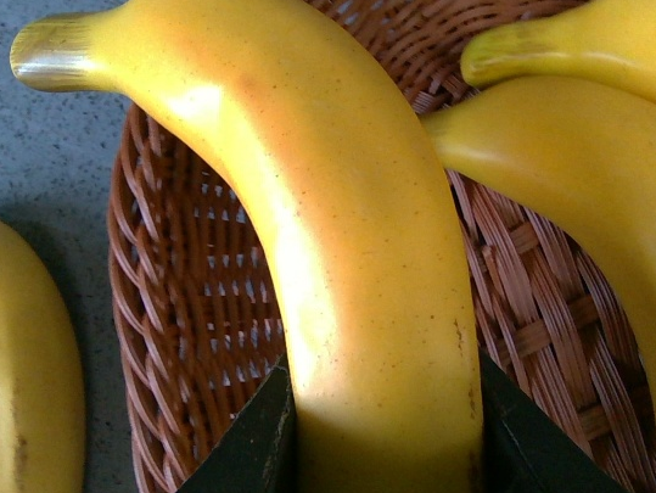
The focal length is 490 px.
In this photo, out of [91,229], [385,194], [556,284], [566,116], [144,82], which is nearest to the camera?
[385,194]

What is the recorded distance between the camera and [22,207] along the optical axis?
220mm

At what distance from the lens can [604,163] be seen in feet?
0.371

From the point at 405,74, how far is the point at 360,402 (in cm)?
13.1

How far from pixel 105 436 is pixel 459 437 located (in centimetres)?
17.0

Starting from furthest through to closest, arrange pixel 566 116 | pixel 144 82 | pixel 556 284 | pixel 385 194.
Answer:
pixel 556 284
pixel 566 116
pixel 144 82
pixel 385 194

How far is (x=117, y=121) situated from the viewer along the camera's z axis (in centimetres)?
21.5

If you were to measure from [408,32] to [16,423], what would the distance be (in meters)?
0.191

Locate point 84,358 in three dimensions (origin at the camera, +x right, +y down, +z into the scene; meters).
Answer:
(-0.100, 0.046, 0.201)

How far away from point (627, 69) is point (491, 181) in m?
0.043

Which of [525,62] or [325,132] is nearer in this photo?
[325,132]

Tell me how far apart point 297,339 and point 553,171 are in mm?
81

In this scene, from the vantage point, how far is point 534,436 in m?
0.071

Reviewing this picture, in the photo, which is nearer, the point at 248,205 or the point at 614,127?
the point at 248,205

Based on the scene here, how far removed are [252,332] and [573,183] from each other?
0.323 ft

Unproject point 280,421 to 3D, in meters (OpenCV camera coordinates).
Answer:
(-0.007, 0.027, 0.074)

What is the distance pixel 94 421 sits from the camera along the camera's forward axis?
196 millimetres

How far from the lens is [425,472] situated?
2.78 inches

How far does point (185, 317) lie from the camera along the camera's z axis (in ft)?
0.425

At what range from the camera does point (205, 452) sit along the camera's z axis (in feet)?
0.398

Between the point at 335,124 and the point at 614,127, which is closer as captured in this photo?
the point at 335,124

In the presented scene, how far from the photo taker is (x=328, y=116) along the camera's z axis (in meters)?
0.079

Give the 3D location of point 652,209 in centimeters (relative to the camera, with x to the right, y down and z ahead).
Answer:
(7.5, -0.8, 10.8)
